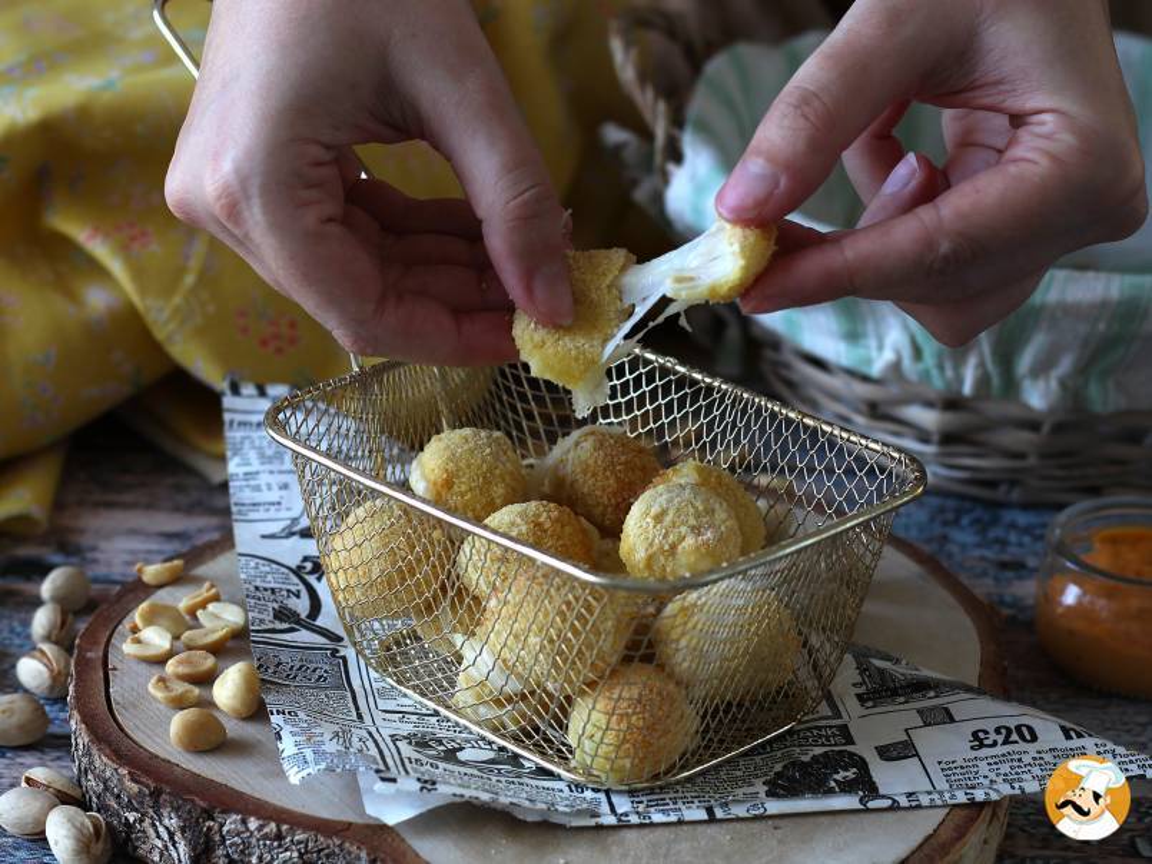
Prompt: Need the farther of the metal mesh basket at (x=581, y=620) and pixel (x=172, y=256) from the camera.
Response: Pixel (x=172, y=256).

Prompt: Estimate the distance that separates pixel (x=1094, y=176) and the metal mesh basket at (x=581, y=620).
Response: 16.2 cm.

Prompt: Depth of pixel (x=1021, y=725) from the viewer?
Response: 49.7 cm.

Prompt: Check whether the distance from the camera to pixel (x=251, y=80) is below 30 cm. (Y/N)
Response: N.

